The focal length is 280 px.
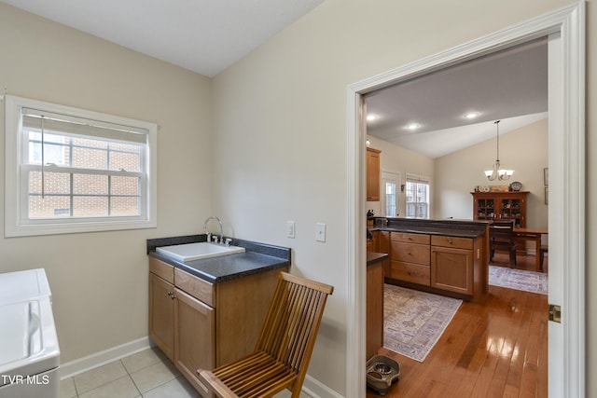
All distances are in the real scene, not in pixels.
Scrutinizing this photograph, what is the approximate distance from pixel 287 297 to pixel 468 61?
1.57 metres

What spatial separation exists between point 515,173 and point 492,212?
1.20 m

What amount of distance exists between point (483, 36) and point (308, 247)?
1.48m

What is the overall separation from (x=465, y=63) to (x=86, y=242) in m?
2.83

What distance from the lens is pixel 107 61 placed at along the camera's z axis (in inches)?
90.3

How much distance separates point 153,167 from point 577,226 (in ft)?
9.32

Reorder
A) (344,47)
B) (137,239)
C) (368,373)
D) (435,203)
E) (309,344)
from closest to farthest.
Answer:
(309,344) → (344,47) → (368,373) → (137,239) → (435,203)

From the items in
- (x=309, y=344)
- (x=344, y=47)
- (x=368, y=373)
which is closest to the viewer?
(x=309, y=344)

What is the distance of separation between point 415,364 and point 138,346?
240cm

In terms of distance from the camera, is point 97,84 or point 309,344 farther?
point 97,84

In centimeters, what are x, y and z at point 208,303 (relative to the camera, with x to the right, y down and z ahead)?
(-56, 65, 171)

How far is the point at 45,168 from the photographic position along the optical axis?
2.08 metres

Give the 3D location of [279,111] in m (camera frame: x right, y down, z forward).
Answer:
(-0.15, -0.69, 2.16)

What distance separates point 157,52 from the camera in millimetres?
2461

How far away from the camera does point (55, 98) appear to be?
6.77ft

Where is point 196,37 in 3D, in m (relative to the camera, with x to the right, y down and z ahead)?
(-0.82, -1.30, 2.22)

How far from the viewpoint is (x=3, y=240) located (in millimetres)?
1884

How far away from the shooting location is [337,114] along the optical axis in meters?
1.77

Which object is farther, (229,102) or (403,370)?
(229,102)

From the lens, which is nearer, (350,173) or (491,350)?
(350,173)

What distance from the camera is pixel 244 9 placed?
6.22 ft

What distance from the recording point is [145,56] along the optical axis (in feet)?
8.18

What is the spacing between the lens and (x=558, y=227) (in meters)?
1.03
